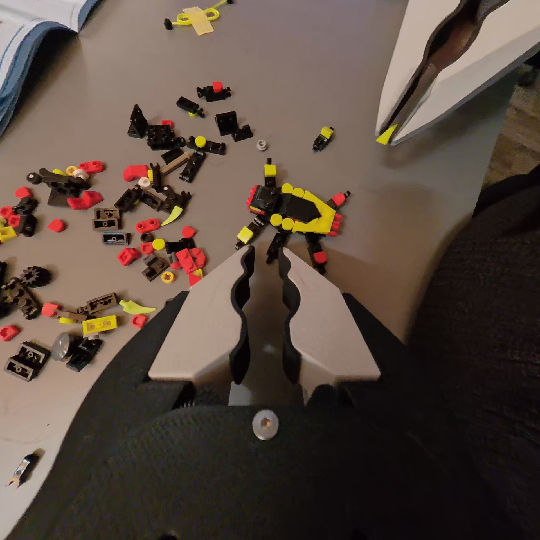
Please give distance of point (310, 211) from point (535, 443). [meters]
0.162 meters.
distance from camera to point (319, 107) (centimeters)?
20.0 centimeters.
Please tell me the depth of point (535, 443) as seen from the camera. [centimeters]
10.7 centimeters.
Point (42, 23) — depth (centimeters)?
16.9 centimeters.
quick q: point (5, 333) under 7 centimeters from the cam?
No.
